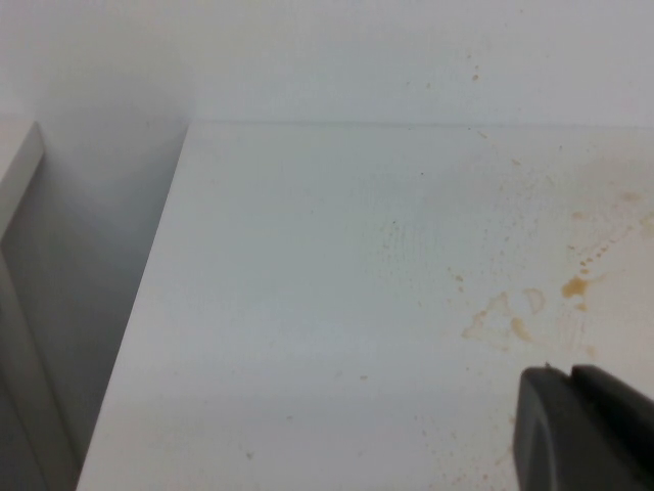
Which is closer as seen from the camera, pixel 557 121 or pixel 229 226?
pixel 229 226

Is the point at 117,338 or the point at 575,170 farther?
the point at 117,338

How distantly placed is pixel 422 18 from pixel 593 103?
183mm

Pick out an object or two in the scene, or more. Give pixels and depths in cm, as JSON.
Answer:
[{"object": "grey panel", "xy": [20, 308], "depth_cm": 66.2}]

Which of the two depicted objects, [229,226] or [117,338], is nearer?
[229,226]

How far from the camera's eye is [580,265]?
1.373ft

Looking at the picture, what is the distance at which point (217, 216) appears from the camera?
17.90 inches

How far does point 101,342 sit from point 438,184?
1.451ft

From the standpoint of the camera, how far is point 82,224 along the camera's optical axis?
630 millimetres

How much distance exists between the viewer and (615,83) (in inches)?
22.45

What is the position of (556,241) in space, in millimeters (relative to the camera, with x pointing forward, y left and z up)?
(440, -160, 7)

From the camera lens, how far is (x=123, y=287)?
2.229 feet

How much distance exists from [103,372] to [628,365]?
60.0 centimetres

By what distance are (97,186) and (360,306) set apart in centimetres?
35.0

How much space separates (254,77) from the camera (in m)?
0.556

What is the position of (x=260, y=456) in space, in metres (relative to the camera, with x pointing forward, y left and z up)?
(0.290, 0.032, -0.095)

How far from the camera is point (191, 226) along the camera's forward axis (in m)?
0.443

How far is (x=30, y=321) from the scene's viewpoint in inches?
27.19
